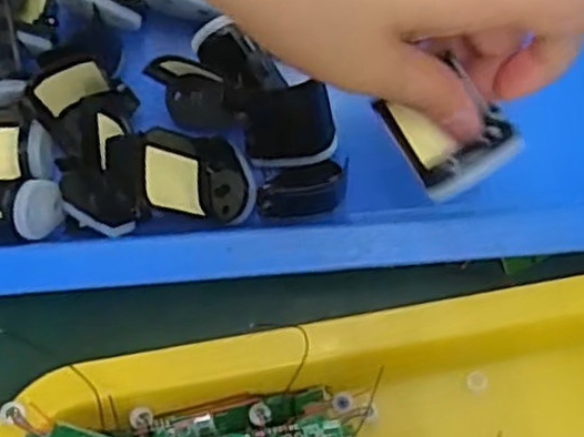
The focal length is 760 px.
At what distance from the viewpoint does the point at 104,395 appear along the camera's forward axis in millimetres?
270

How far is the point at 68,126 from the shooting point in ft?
1.049

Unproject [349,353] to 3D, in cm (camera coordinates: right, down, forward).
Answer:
(2.1, 4.8, 27.1)

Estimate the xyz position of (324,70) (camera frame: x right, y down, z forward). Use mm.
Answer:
(10, -44, 224)

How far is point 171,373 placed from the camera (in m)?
0.271

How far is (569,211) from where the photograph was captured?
277 millimetres

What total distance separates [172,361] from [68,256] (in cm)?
5.2

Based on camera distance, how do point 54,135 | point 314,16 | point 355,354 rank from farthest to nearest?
point 54,135
point 355,354
point 314,16

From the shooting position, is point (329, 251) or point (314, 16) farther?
point (329, 251)

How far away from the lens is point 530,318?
27.4cm

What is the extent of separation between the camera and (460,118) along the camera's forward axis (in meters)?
0.251

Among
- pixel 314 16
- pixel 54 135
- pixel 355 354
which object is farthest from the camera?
pixel 54 135

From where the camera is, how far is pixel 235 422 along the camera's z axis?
29.1cm

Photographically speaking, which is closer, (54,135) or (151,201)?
(151,201)

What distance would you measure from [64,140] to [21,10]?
5.7 cm

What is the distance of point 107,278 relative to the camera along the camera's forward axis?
27.4 centimetres

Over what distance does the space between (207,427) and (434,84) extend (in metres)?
0.154

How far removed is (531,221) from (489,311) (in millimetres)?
36

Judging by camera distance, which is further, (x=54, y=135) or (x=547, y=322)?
(x=54, y=135)

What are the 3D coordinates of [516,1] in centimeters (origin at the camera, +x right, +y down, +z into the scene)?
(6.4, -6.1, 21.2)

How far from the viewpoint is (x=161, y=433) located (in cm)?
28.7

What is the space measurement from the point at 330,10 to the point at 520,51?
0.070m
